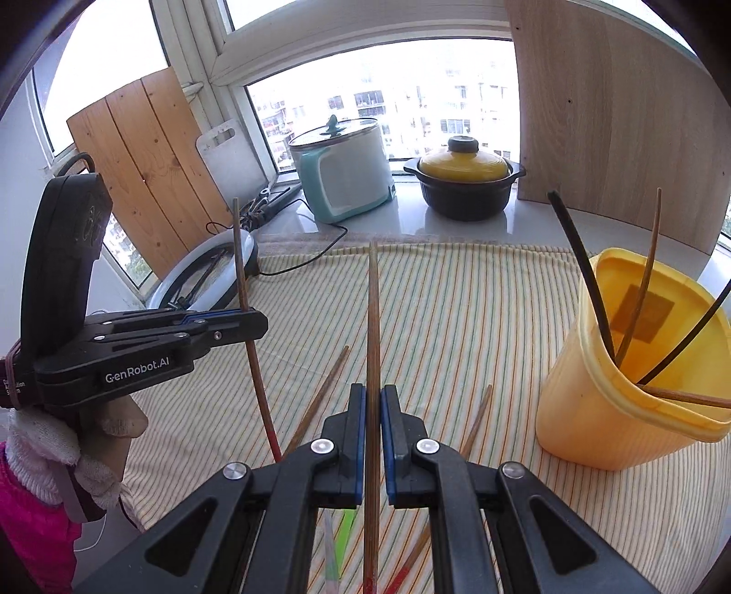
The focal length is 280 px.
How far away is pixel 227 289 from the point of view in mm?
343

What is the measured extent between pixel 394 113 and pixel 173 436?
2.244 feet

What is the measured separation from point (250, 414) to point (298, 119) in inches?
25.50

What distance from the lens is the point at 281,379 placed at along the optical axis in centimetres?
28.8

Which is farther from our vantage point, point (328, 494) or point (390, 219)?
point (390, 219)

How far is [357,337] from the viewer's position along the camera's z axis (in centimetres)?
30.4

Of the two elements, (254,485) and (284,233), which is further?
(284,233)

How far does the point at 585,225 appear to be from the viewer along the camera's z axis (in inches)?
14.12

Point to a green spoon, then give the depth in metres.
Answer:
[345, 526], 0.183 metres

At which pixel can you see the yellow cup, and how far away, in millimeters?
(594, 411), 106 millimeters

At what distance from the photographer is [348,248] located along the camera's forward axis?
0.399 metres

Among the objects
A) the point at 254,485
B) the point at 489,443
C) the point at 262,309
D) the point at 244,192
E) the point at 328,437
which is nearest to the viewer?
the point at 254,485

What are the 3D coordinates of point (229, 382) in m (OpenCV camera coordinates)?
(-0.165, 0.076, 0.299)

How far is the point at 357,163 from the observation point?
403 mm

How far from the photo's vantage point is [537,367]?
23.6 cm

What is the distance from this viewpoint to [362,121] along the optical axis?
0.421 metres

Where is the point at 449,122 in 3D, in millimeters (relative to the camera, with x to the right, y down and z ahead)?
(167, -401, 459)

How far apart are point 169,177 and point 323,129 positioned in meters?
0.328

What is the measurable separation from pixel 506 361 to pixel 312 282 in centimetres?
26.3
